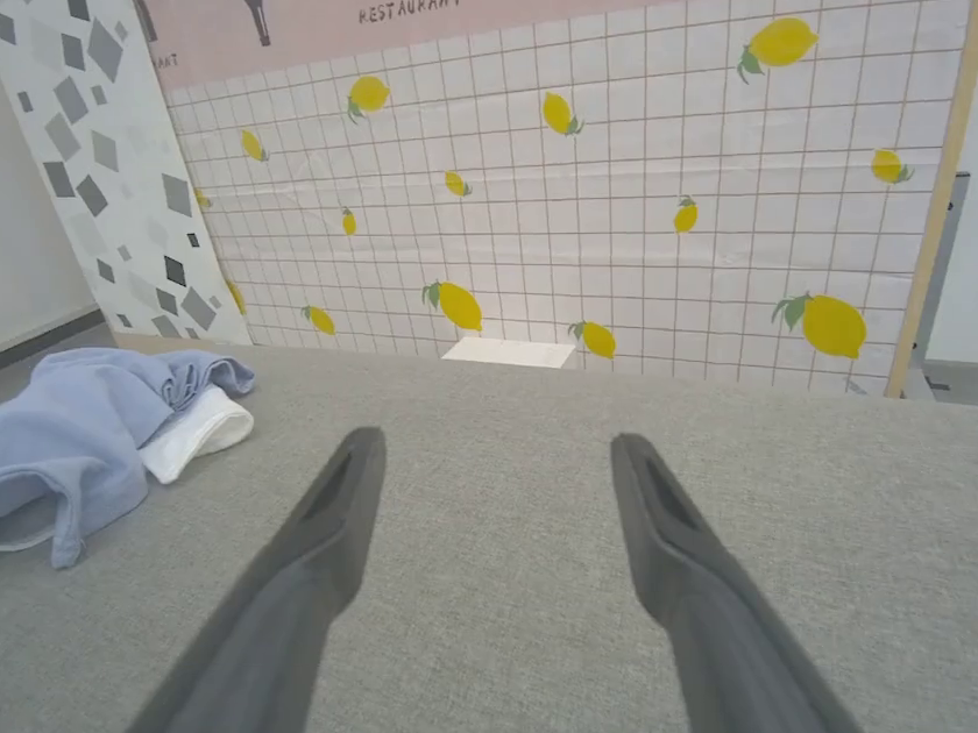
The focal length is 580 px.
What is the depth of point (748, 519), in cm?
25.7
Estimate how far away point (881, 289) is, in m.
0.679
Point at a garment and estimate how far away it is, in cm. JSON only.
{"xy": [48, 448], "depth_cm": 30.7}
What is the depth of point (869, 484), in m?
0.269
